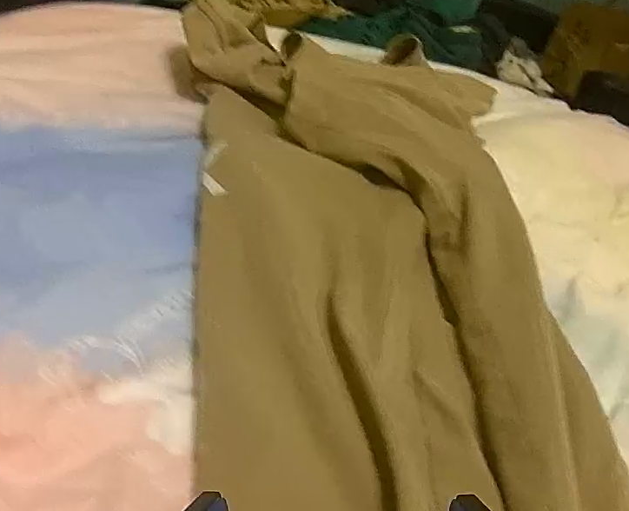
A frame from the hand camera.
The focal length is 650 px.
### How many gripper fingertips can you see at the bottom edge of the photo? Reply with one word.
Two

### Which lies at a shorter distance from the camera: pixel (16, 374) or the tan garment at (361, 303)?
pixel (16, 374)

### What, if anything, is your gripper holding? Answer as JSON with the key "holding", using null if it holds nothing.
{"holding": null}

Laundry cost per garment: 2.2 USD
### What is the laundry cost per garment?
The laundry cost per garment is 2.2 USD.

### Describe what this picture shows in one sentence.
A tan piece of clothing with a small white mark lies loosely folded on a pastel-coloured bedspread, with a dim clutter of other items behind it.

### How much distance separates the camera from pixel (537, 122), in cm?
about 64.3 centimeters

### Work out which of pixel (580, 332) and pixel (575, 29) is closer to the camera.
pixel (580, 332)

